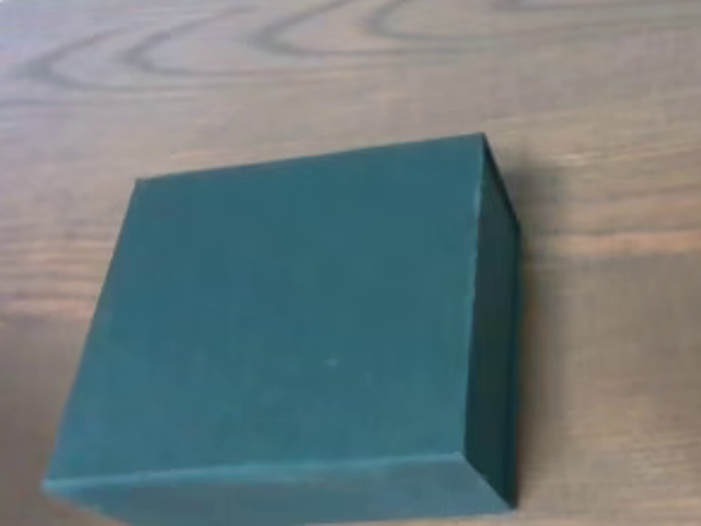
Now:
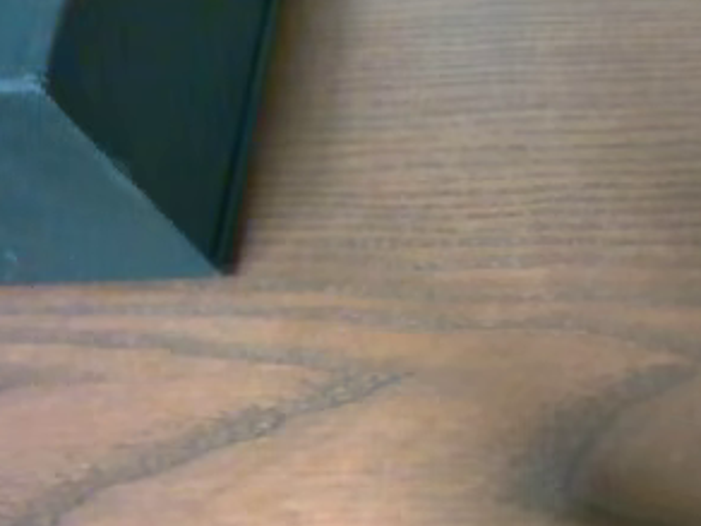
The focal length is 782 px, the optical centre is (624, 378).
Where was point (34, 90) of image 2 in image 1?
[460, 458]
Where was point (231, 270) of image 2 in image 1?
[515, 506]
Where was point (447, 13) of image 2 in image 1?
[624, 324]
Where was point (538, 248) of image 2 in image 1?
[695, 484]
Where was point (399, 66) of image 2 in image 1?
[598, 364]
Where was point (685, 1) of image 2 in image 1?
out of view
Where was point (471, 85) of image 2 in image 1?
[644, 375]
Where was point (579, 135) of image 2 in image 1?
out of view
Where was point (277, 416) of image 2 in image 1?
out of view
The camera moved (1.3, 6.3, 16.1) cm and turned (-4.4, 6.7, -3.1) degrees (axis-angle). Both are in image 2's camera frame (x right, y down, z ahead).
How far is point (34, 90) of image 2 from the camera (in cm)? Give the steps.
In image 1: (460, 458)
Lens distortion: too large to triangulate
Depth ~ 15.8 cm
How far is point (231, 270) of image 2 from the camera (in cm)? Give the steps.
In image 1: (515, 506)
Lens distortion: small
Without the rotation = (515, 506) rotated by (4.4, -6.7, 3.1) degrees = (416, 439)
Shift in x = 416 - 231 = 185 px
Pixels from centre = 416 - 624 = -208 px
Depth = (focal length * move right - pixels from centre * move ahead) / shift = (782 * 1.3 - (-208) * 16.1) / 185 = (1016.6 - (-3348.8)) / 185 = 4365.4 / 185 = 23.6 cm
